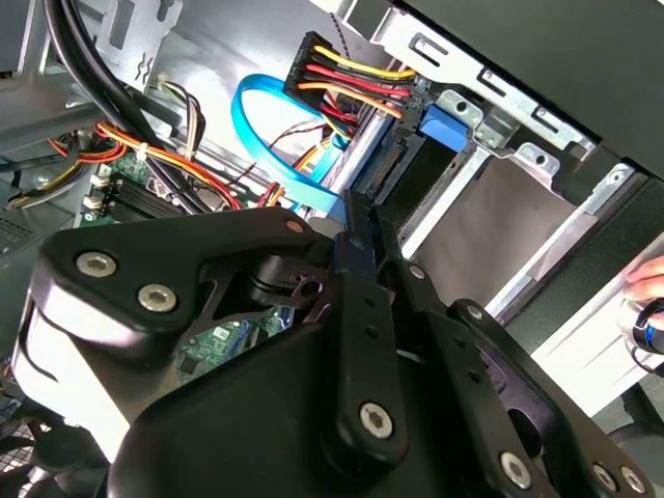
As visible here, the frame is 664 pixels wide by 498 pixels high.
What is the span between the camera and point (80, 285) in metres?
0.07

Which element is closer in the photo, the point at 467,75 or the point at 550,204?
the point at 467,75

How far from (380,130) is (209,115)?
0.621 ft

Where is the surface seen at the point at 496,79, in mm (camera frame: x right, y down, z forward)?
(52, -52, 127)

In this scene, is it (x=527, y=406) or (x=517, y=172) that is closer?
(x=527, y=406)

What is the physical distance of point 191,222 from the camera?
0.311ft

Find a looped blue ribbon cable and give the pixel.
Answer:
(254, 142)

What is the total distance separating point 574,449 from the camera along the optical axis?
80mm

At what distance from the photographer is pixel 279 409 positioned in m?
0.07

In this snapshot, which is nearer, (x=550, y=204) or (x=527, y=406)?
(x=527, y=406)

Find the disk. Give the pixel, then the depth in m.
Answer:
(488,222), 0.247 m

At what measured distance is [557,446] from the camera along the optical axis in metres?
0.09

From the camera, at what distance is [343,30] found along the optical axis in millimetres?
270

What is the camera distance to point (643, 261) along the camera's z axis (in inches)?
13.28

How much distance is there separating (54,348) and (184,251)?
2.8 cm

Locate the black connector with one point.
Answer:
(385, 166)

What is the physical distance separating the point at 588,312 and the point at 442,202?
11.10 inches

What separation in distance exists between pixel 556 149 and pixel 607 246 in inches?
1.54

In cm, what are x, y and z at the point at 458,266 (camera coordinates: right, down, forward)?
(8.0, 1.2, 25.9)

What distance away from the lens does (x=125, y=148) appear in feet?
0.88
